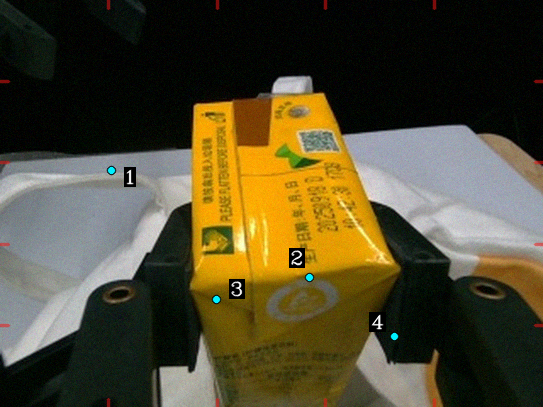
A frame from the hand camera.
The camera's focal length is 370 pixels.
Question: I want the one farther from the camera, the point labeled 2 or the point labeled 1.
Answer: The point labeled 1 is farther.

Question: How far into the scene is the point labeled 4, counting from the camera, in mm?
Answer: Close to 76 mm.

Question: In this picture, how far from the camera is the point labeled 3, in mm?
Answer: The camera is 65 mm from the point labeled 3.

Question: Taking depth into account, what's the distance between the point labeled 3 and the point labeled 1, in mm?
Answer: I get 327 mm.

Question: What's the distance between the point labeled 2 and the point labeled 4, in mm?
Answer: About 27 mm.

